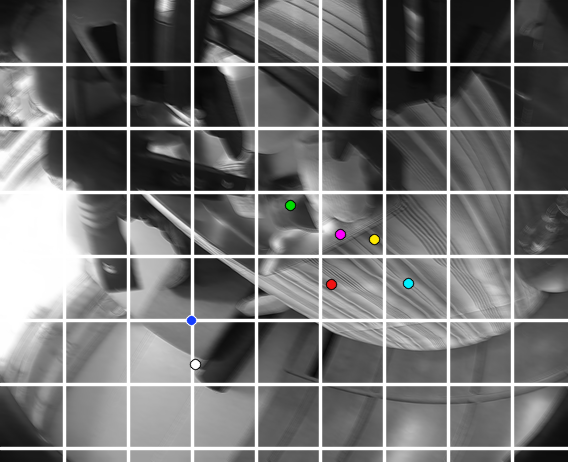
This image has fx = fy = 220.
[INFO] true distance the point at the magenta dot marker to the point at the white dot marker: 1.255 m
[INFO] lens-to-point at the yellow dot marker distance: 0.251 m
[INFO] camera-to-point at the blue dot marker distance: 0.861 m
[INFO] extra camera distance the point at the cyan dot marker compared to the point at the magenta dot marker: 0.079 m
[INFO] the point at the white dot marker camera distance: 0.938 m
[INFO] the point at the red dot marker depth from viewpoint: 0.374 m
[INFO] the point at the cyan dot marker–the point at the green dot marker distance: 0.218 m
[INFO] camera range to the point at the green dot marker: 0.223 m
